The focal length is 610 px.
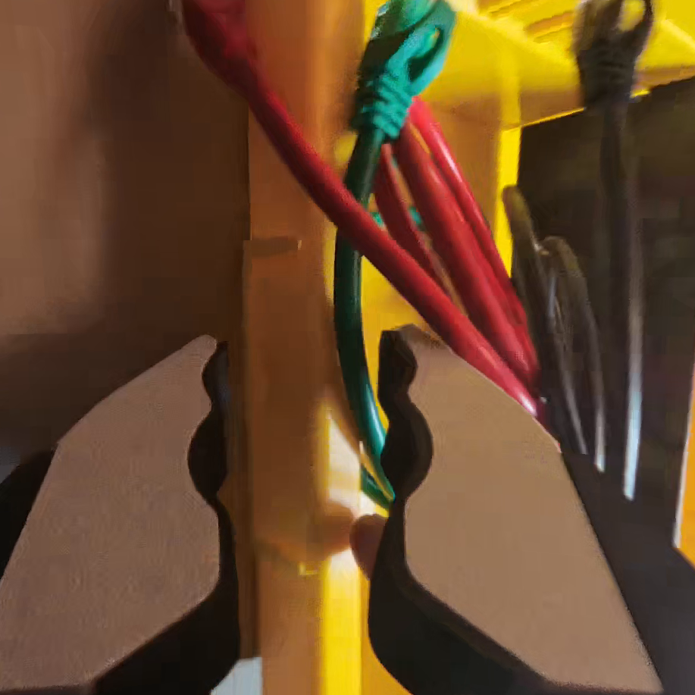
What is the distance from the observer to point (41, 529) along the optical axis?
0.08 meters

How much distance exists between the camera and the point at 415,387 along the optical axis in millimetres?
109

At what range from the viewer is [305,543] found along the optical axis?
13.1 centimetres

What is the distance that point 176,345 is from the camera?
16.7 cm

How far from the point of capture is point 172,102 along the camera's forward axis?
0.525ft

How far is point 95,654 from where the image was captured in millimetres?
62

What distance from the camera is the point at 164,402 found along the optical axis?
0.10 metres

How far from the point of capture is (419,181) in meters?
0.13
